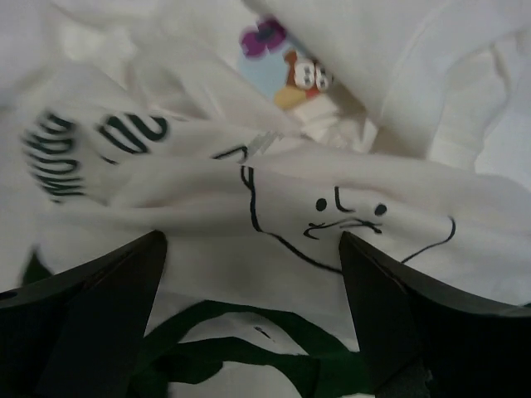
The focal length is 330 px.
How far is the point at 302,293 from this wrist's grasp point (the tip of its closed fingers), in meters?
0.035

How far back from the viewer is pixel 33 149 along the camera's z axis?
0.141 metres

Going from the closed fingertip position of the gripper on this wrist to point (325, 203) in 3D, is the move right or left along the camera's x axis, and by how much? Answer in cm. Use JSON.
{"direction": "right", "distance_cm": 2.9}

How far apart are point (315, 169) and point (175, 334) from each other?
5.28 inches

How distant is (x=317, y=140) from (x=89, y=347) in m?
0.123

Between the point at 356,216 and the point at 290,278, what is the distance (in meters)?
0.043

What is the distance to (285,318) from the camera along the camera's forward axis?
0.210 metres

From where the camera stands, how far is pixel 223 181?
0.415ft

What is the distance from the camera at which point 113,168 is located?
0.138 metres

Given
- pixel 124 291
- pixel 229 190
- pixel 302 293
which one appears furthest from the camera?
pixel 302 293

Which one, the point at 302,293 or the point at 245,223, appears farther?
the point at 302,293

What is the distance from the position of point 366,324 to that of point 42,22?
0.275 meters

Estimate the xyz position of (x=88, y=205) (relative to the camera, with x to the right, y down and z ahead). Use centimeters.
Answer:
(-8.0, 0.1, 14.6)

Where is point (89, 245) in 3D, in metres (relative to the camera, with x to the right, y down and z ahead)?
(-0.081, 0.019, 0.149)

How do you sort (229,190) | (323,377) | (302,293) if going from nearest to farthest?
1. (229,190)
2. (302,293)
3. (323,377)

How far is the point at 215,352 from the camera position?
0.237 m

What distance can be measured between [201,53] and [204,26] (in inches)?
0.75

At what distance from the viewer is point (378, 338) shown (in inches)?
3.93

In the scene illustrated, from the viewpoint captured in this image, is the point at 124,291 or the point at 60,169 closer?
the point at 124,291

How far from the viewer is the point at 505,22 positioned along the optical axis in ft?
0.462

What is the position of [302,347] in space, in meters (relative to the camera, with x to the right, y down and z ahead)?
(0.026, 0.100, 0.226)

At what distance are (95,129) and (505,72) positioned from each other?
0.595 feet

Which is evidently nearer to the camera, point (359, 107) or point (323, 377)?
point (359, 107)

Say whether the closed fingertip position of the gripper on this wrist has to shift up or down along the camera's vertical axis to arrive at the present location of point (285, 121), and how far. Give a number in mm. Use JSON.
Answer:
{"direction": "up", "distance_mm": 54}

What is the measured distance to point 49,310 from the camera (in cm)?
7.0

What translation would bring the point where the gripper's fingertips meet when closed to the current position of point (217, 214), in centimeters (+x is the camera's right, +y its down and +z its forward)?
(-1.3, -1.2, -2.0)

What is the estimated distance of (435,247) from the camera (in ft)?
0.464
